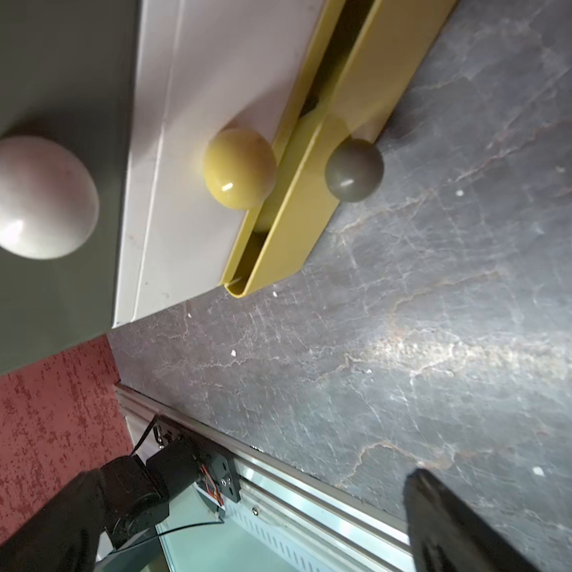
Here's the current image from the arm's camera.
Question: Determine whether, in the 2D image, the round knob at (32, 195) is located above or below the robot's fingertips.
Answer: Above.

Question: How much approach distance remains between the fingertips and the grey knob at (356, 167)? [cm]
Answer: 11.1 centimeters.

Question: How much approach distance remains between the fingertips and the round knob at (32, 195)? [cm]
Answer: 2.0 centimeters.

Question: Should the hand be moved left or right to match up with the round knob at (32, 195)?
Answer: Left.

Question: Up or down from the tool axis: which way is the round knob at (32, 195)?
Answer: Up.

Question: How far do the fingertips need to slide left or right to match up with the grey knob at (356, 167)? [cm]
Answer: 5.1 centimeters to the right.

